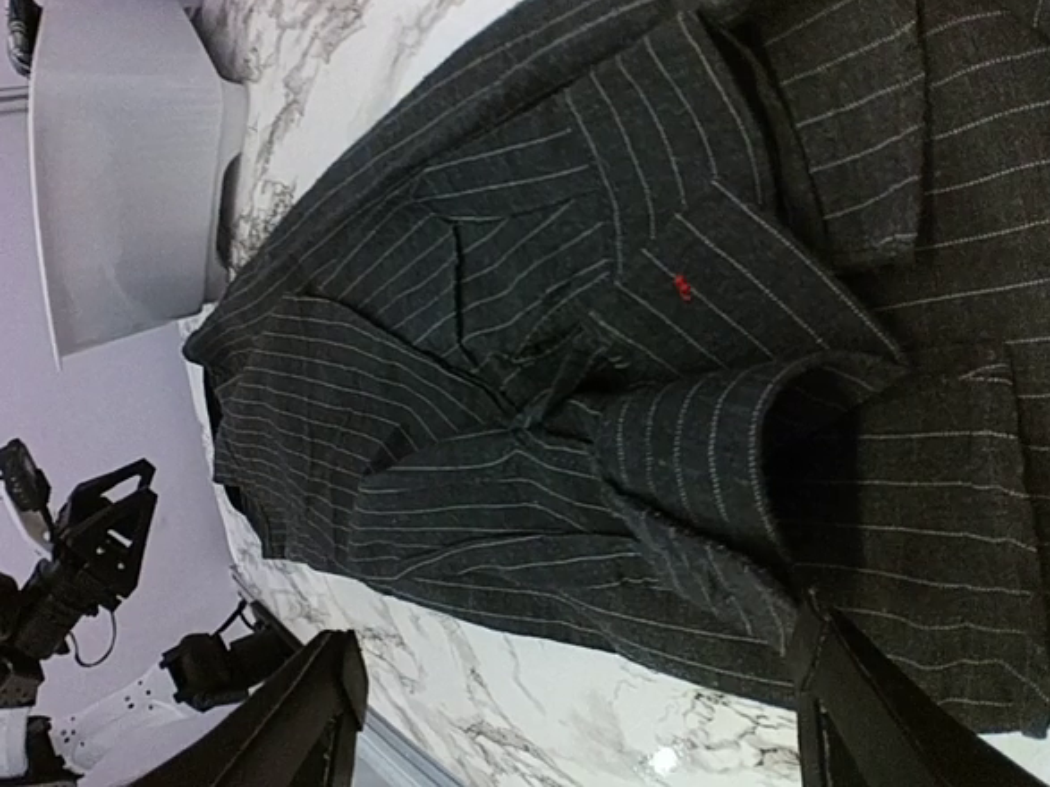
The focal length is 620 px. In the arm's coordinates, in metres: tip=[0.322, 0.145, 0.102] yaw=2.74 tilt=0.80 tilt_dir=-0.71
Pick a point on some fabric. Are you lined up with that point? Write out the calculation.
Fabric: pixel (725, 294)
Where the gripper would land if lowered straight down: (710, 558)
Offset right in the image: about -0.009 m (as if seen from straight overhead; perspective puts the point's pixel right of the landing spot)
Offset up in the image: about 0.054 m
Image right, in the arm's axes = (cos(yaw), sin(yaw)) = (cos(2.74), sin(2.74)) = (-0.920, 0.391)
Image up, in the arm's axes = (-sin(yaw), cos(yaw)) = (-0.391, -0.920)
Move = offset right * image right + offset up * image up = -0.009 * (-0.920, 0.391) + 0.054 * (-0.391, -0.920) = (-0.013, -0.053) m
Goal = tip + move = (0.322, 0.145) + (-0.013, -0.053) = (0.309, 0.092) m
Length of the move = sqrt((-0.013)^2 + (-0.053)^2) = 0.055 m
Lined up (within 0.02 m)? 0.055 >= 0.02, so no
